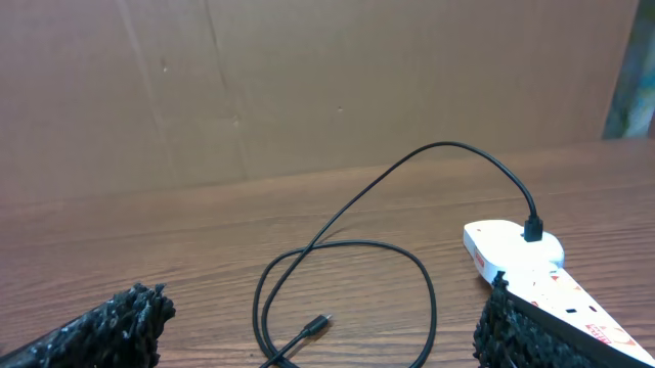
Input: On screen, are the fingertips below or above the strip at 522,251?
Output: below
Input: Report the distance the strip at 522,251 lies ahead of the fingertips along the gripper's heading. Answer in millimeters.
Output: 168
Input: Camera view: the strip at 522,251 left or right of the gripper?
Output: right
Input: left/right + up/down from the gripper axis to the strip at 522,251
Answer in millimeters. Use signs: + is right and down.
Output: [173, 105]
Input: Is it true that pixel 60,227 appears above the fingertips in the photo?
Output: yes
